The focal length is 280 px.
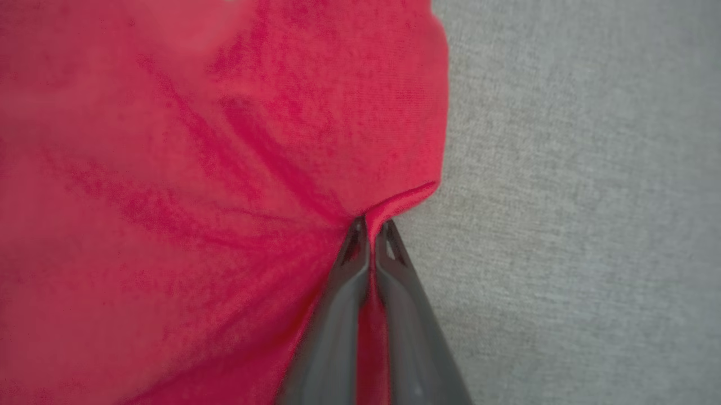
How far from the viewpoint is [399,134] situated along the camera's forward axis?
95mm

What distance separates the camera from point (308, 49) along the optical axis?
9.7 cm

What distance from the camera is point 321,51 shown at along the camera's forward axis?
97 millimetres

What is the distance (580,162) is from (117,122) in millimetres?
168

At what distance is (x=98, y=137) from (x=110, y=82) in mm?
20

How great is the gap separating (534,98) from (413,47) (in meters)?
0.050

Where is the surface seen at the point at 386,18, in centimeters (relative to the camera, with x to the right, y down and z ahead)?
(0.9, -6.5, 9.7)

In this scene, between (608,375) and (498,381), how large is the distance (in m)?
0.046

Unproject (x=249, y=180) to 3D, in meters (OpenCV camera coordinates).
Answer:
(-0.037, -0.007, 0.092)

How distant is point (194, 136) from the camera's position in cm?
9.3

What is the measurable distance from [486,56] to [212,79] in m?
0.099

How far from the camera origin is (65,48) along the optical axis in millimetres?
91

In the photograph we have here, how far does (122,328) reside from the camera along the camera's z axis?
8.7 centimetres

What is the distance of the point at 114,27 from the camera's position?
0.306 ft

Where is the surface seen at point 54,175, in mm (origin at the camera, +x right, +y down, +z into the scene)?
(-103, -9, 88)

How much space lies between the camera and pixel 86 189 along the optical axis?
0.292ft

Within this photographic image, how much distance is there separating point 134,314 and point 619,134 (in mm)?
189

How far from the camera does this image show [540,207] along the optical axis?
0.102 m

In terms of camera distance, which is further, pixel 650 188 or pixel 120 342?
pixel 650 188
